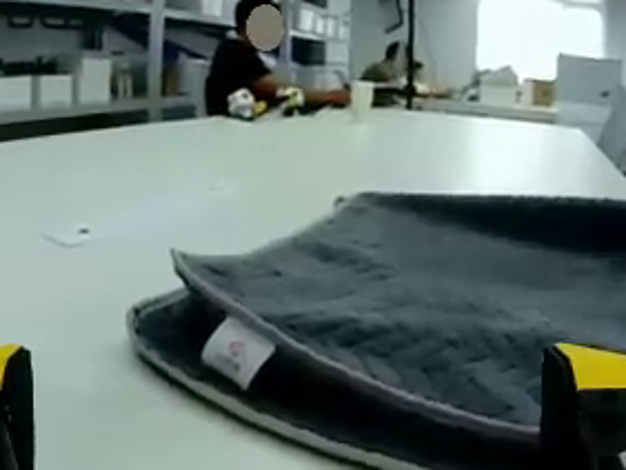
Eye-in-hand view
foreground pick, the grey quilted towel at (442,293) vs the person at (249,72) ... grey quilted towel
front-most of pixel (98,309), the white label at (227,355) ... white label at (227,355)
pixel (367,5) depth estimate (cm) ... 577.9
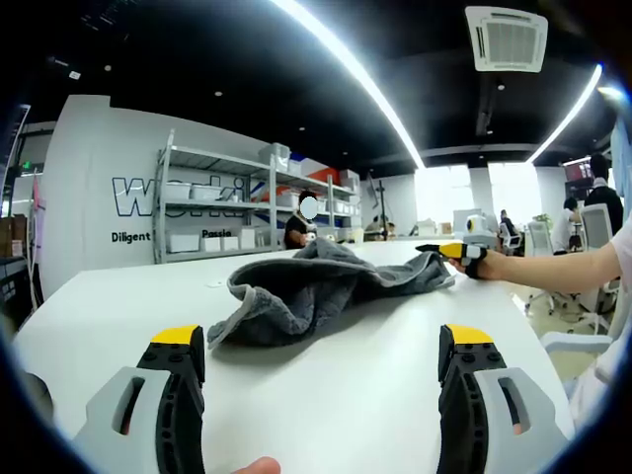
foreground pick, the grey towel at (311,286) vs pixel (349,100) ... grey towel at (311,286)
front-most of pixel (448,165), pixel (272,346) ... pixel (272,346)
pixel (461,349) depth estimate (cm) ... 6.7
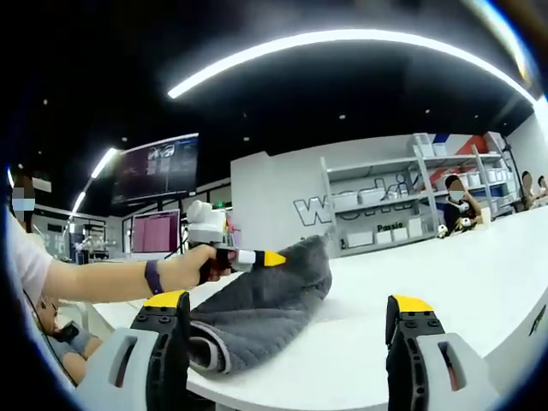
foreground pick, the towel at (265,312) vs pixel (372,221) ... towel at (265,312)
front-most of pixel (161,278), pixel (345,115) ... pixel (161,278)
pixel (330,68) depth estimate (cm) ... 166.3
